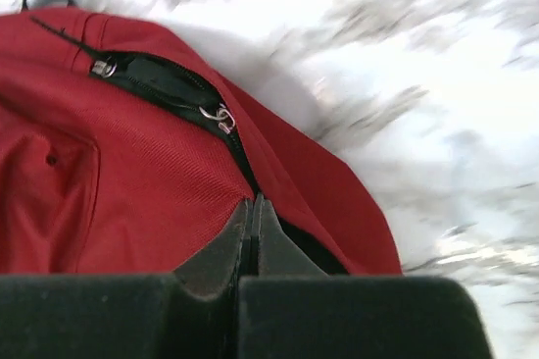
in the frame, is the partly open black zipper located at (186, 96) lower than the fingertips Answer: no
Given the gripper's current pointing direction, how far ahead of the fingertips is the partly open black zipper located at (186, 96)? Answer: 3.3 inches
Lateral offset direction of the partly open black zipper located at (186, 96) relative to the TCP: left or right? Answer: left
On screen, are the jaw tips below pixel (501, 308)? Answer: no
